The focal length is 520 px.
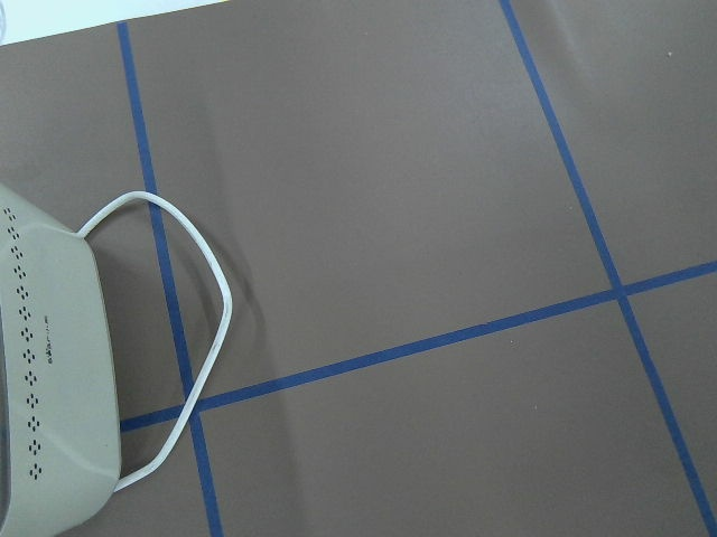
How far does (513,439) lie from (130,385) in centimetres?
33.6

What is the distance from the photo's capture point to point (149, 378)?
1.487ft

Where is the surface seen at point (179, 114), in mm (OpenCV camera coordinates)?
(-176, -154, 514)

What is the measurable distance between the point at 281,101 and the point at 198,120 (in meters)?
0.084

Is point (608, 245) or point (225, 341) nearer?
point (225, 341)

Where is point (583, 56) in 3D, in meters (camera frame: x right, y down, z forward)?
(0.237, -0.226, 0.547)

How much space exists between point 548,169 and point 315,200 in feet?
0.762

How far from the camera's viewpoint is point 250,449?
1.451 feet

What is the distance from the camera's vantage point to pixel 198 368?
45.7 cm

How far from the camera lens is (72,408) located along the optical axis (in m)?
0.351

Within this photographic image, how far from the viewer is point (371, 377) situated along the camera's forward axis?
46.1cm

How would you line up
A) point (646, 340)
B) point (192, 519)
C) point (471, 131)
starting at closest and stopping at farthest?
point (192, 519) < point (646, 340) < point (471, 131)

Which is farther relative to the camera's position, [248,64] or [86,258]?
[248,64]

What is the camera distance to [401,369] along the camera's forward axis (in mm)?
463

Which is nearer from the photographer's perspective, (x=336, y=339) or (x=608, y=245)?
(x=336, y=339)

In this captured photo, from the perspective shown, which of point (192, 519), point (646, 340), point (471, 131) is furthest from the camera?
point (471, 131)

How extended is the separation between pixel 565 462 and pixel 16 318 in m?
0.430

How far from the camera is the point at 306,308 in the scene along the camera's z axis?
0.473 meters

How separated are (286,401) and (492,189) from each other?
279 mm

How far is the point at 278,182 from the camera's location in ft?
1.642

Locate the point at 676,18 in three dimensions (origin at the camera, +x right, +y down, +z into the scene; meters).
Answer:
(0.347, -0.276, 0.564)

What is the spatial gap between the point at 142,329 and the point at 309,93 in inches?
10.98

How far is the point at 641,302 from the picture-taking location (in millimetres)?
487
